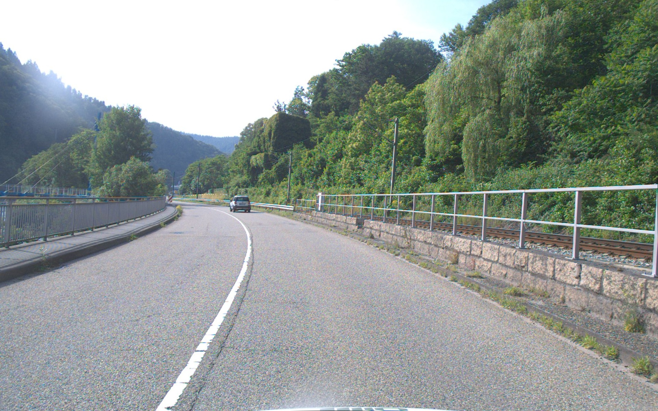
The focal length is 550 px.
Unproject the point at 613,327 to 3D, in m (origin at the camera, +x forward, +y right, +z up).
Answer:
(6.48, 3.27, -1.40)

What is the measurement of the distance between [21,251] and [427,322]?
10665 mm

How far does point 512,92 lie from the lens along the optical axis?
33.1 m

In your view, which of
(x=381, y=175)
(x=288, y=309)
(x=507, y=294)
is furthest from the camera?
(x=381, y=175)

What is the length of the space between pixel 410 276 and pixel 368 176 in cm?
4777

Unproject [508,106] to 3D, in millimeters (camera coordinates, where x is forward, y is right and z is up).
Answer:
(34900, 10962, 5763)

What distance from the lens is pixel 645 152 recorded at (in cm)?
2207

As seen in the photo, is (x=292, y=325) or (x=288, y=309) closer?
(x=292, y=325)

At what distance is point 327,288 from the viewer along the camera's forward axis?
9.77 meters

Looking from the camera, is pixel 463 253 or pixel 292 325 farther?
pixel 463 253

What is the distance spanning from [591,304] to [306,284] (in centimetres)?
488

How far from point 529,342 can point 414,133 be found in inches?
1850

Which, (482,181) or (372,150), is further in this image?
(372,150)

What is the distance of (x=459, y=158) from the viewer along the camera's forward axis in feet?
135

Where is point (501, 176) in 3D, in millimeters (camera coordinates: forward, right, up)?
(28429, 8599, 1248)

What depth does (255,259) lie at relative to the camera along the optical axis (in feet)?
47.4

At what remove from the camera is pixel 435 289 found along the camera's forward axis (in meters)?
9.80

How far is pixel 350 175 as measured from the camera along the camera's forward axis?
209ft

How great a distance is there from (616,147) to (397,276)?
16.5 metres

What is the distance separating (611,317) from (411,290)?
343 cm

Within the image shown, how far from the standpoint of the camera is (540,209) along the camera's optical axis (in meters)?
23.9

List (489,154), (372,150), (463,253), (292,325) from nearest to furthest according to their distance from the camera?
(292,325)
(463,253)
(489,154)
(372,150)

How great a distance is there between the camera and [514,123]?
32.3m
